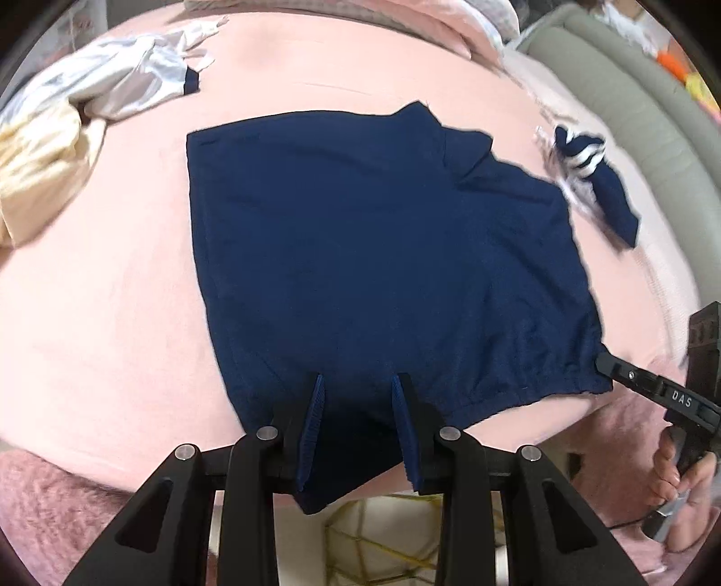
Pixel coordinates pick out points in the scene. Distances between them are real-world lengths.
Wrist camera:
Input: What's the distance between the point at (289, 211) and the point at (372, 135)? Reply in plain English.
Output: They're about 9.9 cm apart.
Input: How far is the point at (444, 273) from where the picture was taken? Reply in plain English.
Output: It's roughly 15.1 cm from the lens.
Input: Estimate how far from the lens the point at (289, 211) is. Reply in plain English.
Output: Its depth is about 14.2 cm.
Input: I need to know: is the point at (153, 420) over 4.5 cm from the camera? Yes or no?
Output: Yes.
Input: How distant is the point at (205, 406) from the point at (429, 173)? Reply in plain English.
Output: Somewhere around 20.4 cm.
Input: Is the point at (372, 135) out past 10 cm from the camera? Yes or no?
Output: Yes.
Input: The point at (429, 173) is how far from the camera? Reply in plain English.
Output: The camera is 18.2 cm from the point at (429, 173).
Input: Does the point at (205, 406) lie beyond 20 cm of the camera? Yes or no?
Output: No.
